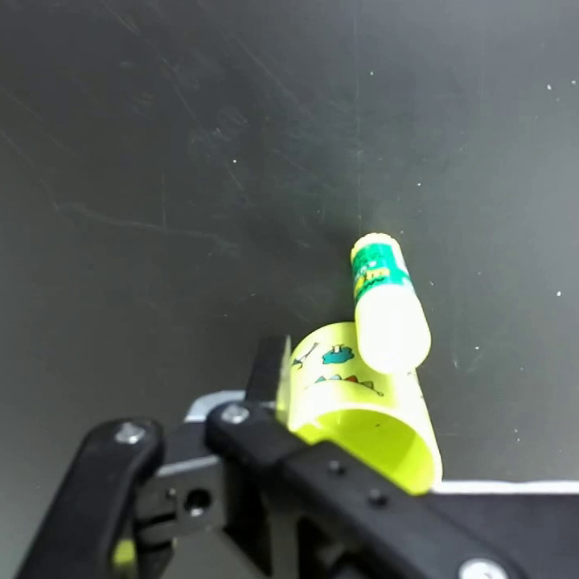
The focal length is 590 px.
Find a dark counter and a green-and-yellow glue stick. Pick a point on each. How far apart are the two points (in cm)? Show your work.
Dark counter: pixel (548, 200), depth: about 33.7 cm
Green-and-yellow glue stick: pixel (389, 310), depth: about 25.2 cm
Offset across the image: about 11.5 cm
Depth offset = 33.7 - 25.2 = 8.5 cm
Distance = sqrt(offset across the image^2 + depth offset^2) = sqrt(11.5^2 + 8.5^2) = 14.3 cm
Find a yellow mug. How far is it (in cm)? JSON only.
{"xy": [343, 378], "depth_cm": 29.5}
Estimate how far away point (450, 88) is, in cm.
31.4
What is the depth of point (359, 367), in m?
0.303
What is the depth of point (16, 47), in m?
0.305
